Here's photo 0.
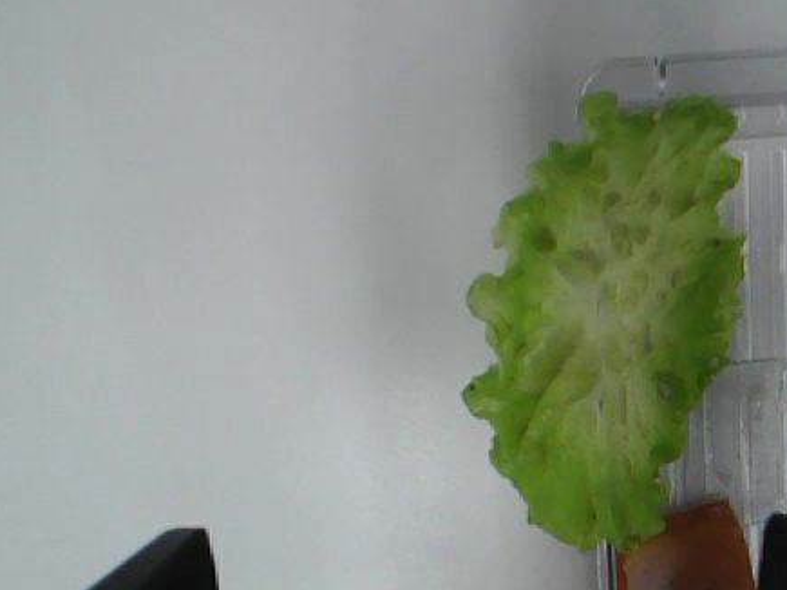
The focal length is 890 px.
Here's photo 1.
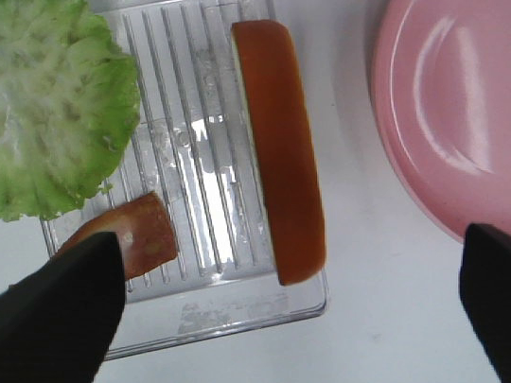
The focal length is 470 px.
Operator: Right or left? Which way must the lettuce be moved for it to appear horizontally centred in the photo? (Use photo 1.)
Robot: Right.
